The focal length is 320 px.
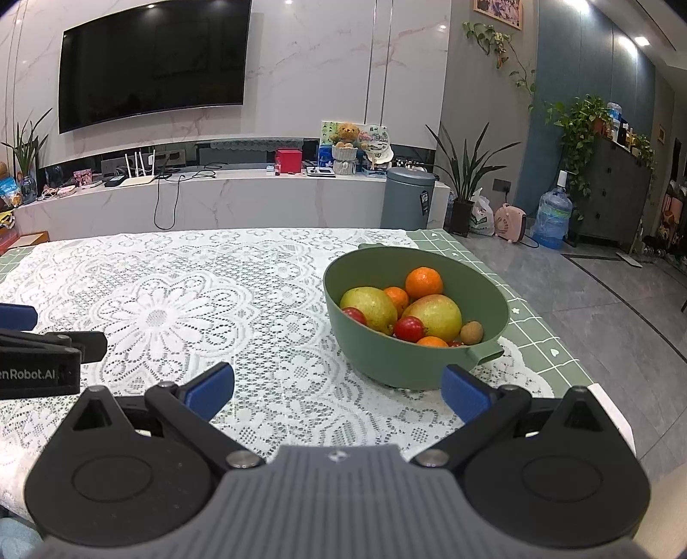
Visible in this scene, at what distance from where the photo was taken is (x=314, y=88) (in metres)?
1.580

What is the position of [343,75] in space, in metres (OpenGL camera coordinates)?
(0.029, 1.233, -1.567)

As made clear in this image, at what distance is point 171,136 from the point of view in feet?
5.083

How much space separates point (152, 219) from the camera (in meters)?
1.524

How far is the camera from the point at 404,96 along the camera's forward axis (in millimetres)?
1683

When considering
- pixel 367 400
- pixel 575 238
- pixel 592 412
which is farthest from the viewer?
pixel 575 238

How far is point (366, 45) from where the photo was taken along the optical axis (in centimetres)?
147.9

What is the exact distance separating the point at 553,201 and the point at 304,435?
2379 millimetres

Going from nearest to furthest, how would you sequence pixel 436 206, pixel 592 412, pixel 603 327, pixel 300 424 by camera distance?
1. pixel 592 412
2. pixel 300 424
3. pixel 603 327
4. pixel 436 206

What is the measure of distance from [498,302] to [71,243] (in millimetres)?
840

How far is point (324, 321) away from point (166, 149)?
1.769 metres

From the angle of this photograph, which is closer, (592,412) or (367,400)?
(592,412)

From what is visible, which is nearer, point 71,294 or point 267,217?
point 71,294

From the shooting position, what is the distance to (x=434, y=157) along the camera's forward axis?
191.9cm

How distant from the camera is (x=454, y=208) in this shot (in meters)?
1.891

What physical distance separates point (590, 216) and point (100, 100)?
3561 millimetres

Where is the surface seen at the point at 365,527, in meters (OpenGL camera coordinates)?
(0.004, -0.036, -0.039)

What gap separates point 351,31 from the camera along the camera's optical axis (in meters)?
1.420

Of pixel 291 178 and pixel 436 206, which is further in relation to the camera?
pixel 436 206

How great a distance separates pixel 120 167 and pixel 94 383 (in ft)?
6.153

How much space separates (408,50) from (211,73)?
1161 millimetres

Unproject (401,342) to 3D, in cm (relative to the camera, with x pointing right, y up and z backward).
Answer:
(4.9, -4.1, -24.5)

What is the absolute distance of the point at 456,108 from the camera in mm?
1749
